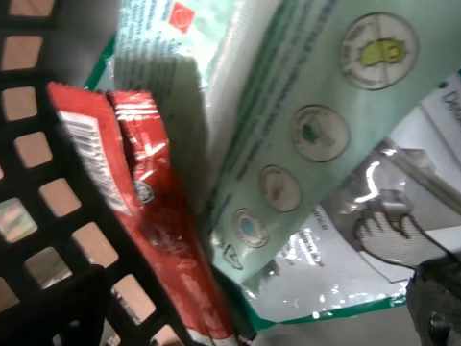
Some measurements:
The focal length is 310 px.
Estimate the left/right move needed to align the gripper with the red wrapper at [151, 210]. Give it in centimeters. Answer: 2.9cm left.
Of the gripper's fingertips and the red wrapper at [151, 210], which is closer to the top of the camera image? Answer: The red wrapper at [151, 210].
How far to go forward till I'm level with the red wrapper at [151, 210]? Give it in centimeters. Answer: Around 0.6cm.
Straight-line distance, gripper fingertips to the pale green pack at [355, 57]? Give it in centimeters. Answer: Around 7.0cm.
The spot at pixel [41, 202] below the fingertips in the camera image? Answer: No.
